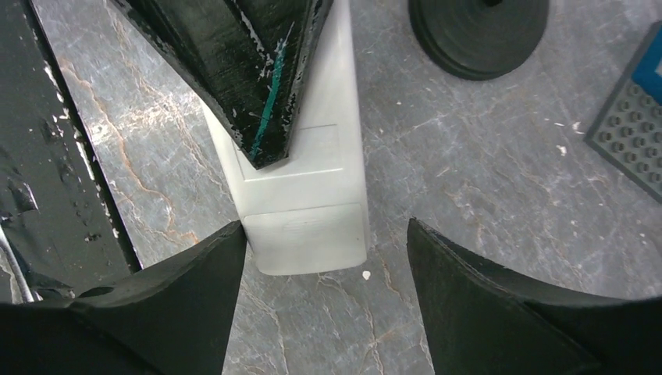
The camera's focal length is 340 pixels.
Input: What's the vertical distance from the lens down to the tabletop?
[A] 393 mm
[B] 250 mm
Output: [B]
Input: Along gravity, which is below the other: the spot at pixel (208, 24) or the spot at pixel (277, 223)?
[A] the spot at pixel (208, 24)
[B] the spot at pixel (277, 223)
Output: [B]
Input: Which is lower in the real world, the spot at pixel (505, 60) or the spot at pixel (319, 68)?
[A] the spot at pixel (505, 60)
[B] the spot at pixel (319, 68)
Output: [A]
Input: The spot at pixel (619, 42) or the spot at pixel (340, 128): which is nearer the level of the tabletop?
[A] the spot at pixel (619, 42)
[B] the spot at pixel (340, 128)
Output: [A]
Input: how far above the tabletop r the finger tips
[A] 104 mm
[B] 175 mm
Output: [A]
